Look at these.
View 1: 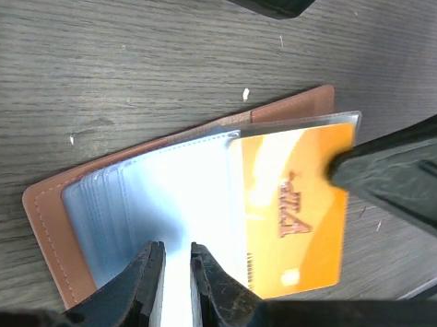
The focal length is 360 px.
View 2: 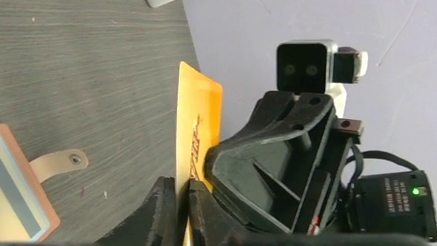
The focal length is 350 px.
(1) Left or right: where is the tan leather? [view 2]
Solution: left
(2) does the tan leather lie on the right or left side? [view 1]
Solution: left
